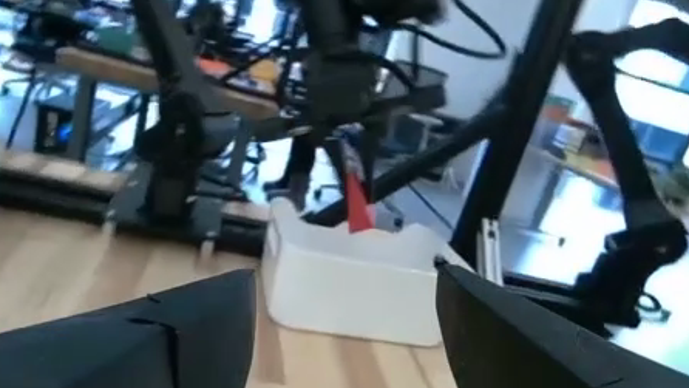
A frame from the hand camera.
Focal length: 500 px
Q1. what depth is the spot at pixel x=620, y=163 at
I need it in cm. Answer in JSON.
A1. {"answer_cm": 69.4}

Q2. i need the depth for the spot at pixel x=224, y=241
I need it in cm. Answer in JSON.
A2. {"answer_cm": 55.9}

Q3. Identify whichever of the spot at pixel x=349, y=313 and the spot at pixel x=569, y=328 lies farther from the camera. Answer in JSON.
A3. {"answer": "spot at pixel x=349, y=313"}

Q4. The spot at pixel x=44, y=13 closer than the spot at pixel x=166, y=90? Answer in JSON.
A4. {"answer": false}

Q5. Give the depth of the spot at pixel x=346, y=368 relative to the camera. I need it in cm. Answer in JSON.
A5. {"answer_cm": 42.3}

